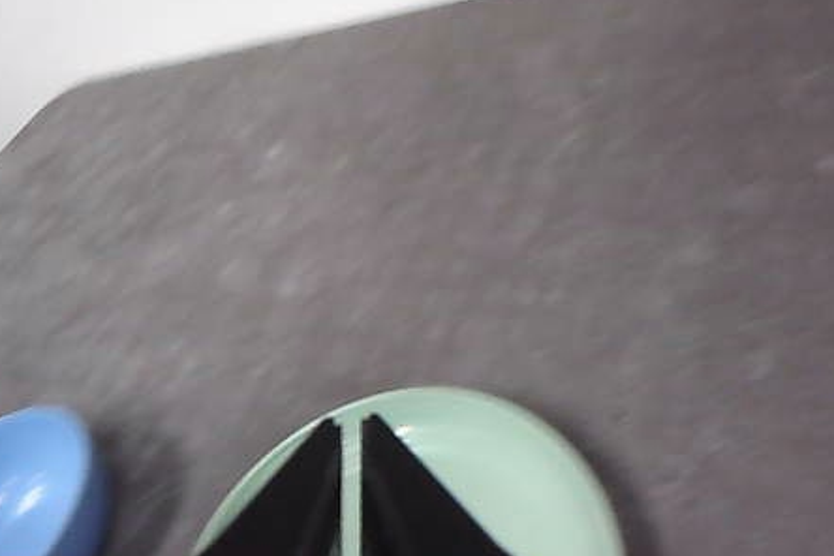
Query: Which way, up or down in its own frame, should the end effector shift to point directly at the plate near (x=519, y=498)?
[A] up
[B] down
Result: B
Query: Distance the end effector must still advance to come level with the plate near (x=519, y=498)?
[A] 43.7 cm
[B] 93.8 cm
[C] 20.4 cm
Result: C
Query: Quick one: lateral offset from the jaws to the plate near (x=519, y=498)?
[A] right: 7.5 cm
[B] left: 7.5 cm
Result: A
